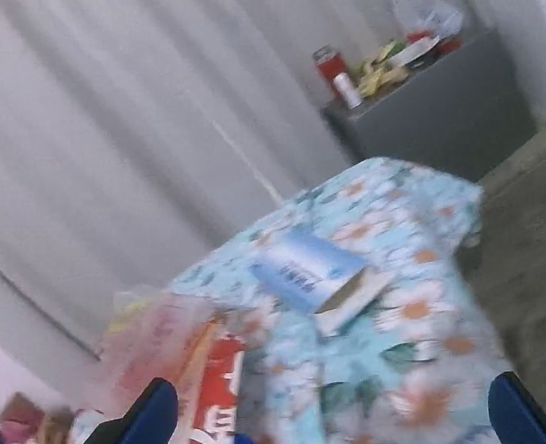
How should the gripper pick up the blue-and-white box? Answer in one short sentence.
Grip it gently by two opposite sides so that it isn't crushed.
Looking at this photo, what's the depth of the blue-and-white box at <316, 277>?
335 mm
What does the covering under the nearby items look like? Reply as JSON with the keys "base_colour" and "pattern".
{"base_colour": "light blue", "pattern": "floral"}
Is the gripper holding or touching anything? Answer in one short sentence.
No, the gripper doesn't appear to be holding or touching anything.
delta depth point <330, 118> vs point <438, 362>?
951 mm
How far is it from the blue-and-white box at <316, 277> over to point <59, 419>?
1349 mm
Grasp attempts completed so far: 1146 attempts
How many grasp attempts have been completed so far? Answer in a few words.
1146 attempts
